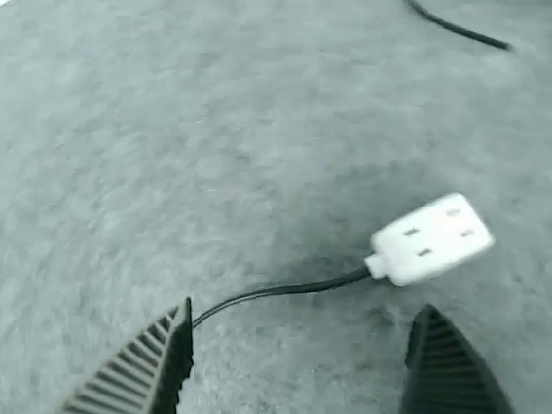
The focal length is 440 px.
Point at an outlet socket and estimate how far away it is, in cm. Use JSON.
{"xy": [430, 239], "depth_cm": 21.5}
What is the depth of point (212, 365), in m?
0.240
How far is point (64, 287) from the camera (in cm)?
27.8
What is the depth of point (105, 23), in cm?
34.5
